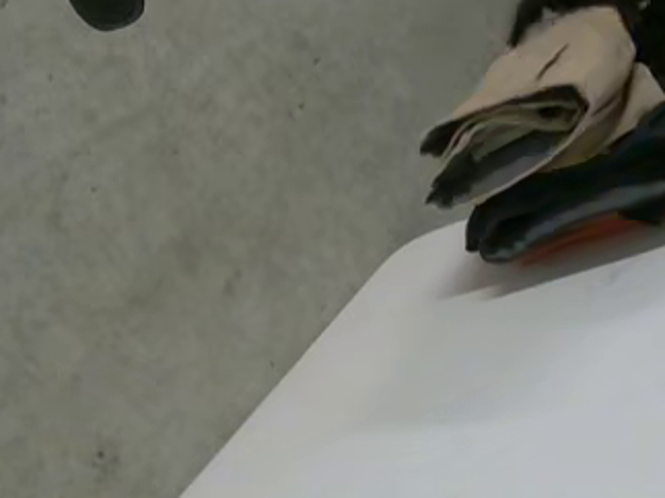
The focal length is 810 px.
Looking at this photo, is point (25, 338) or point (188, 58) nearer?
point (25, 338)

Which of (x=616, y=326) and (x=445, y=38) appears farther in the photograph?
(x=445, y=38)

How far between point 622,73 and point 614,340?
196 mm

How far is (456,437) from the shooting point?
0.523m

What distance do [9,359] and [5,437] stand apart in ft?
0.200

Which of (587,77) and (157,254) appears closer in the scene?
(587,77)

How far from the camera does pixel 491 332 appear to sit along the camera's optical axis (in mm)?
621

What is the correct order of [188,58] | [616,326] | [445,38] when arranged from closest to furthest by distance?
[616,326]
[188,58]
[445,38]

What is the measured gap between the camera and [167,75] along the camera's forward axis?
0.850 m

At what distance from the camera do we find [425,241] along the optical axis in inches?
37.31

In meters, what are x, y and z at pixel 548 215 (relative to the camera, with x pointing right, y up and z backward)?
(0.164, 0.026, -0.601)

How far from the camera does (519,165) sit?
0.599 metres

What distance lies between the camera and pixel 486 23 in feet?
4.187

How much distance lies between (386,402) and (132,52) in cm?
44.5

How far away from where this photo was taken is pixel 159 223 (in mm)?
804

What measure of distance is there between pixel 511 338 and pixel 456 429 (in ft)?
0.306

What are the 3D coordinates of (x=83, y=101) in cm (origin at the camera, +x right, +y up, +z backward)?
(-23.3, 14.0, -78.3)

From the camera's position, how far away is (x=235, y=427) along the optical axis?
0.803 metres

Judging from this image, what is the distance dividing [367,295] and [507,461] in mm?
451

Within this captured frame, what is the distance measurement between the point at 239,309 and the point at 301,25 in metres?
0.376

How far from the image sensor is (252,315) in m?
0.847

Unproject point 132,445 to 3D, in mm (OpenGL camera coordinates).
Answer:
(-171, -169, -734)

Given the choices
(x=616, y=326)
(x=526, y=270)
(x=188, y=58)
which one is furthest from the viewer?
(x=188, y=58)
